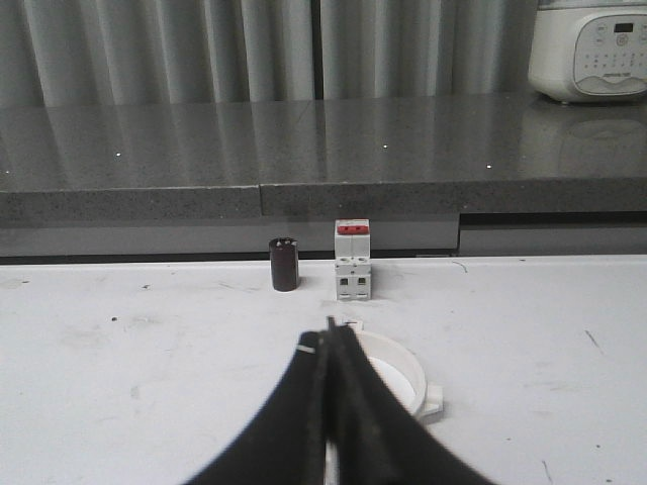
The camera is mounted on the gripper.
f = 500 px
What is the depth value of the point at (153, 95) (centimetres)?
122.4 centimetres
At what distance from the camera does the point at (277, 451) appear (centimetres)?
6.8 centimetres
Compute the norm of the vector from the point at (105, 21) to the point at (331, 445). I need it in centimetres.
123.7 centimetres
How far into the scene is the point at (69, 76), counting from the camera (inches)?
47.2 inches
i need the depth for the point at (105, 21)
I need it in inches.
43.9 inches
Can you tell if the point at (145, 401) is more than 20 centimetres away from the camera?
yes
